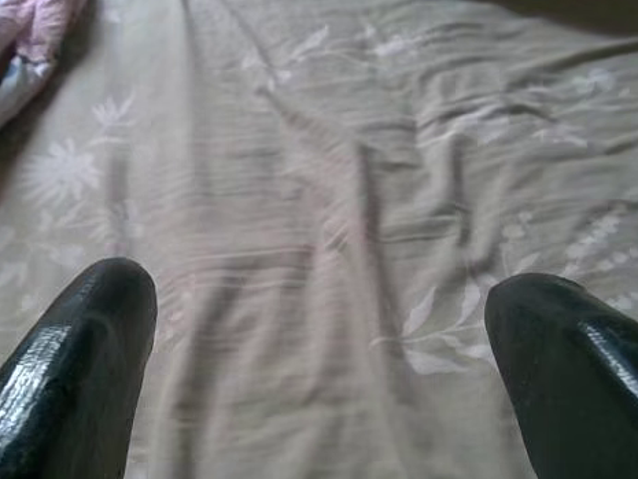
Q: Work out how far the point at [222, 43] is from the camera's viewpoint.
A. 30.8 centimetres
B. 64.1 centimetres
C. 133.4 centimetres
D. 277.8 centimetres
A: B
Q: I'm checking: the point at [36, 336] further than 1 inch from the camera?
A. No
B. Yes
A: B
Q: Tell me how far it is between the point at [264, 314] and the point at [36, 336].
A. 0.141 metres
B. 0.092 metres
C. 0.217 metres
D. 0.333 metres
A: D
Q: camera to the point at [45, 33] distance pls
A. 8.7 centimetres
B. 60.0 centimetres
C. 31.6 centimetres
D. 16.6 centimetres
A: B
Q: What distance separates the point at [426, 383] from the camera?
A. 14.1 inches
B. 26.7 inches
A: A
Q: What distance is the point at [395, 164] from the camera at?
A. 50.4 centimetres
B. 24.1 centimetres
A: A
